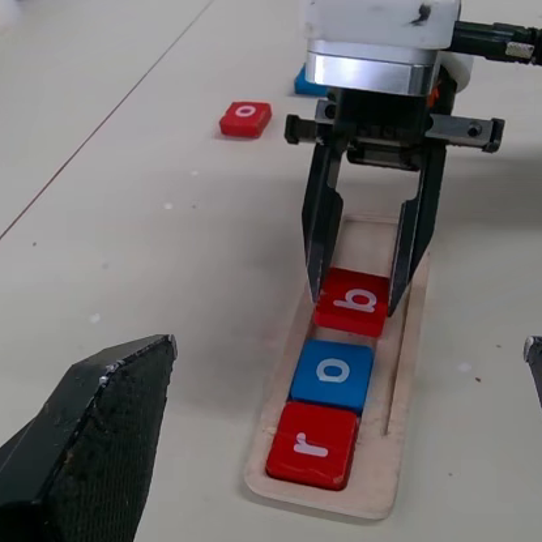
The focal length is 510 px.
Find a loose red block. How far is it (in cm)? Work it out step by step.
Location: (246, 118)
Edges: (220, 120), (269, 120)
Size in pixels = 269 - 220 = 49 px
True size ≈ 3.4 cm
Distance from the camera = focal length * true size / size in pixels = 510 * 3.4 / 49 = 35.4 cm
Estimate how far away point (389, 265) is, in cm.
26.3
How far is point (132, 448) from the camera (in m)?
0.079
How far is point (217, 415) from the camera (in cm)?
21.9
